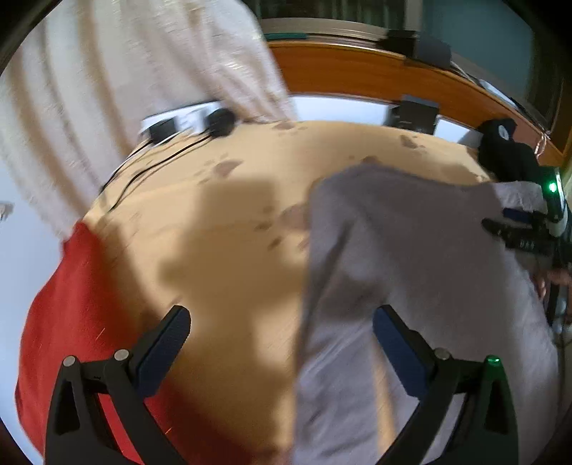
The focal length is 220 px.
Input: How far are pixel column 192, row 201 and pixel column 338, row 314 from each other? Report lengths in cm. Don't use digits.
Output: twenty-one centimetres
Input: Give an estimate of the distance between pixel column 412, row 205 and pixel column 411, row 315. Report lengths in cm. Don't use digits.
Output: thirteen centimetres
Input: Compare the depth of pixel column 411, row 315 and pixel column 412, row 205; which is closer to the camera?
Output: pixel column 411, row 315
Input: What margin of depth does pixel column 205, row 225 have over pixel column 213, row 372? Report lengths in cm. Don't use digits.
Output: nine centimetres
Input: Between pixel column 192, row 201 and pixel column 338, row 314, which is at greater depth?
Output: pixel column 192, row 201
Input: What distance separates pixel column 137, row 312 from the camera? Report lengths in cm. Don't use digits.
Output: seventeen centimetres
